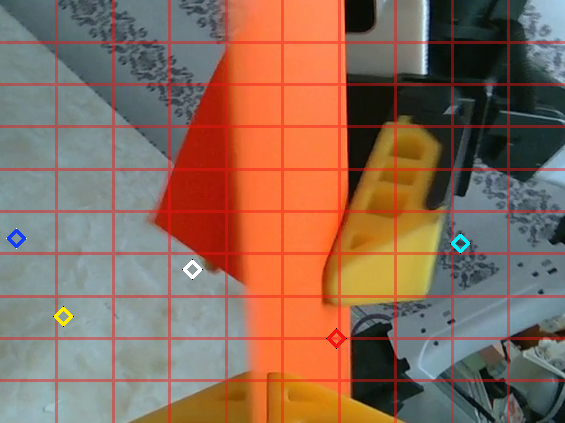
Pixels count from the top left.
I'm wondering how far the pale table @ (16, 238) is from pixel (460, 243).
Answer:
Roughly 25.2 in.
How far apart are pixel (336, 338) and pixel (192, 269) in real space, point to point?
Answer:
Close to 18.2 in.
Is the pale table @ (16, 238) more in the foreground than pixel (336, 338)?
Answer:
No
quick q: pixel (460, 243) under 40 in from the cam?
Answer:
Yes
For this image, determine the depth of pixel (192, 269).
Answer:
About 22.8 in.
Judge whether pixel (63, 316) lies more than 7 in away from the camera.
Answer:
Yes
